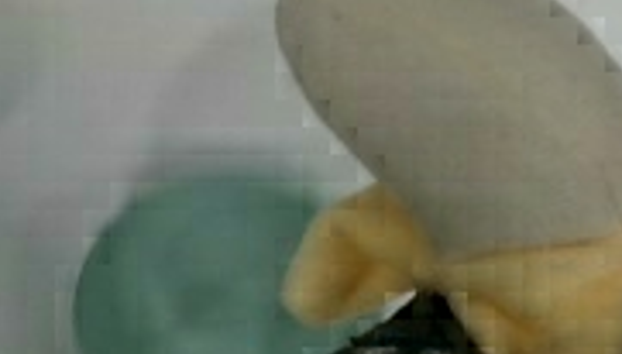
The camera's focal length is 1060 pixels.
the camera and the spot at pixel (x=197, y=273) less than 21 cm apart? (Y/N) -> N.
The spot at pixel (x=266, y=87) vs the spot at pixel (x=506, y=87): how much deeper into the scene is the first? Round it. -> About 31 cm.
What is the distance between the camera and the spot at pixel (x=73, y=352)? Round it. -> About 46 cm from the camera.
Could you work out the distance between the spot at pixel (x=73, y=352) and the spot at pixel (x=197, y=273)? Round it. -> 6 cm or so.
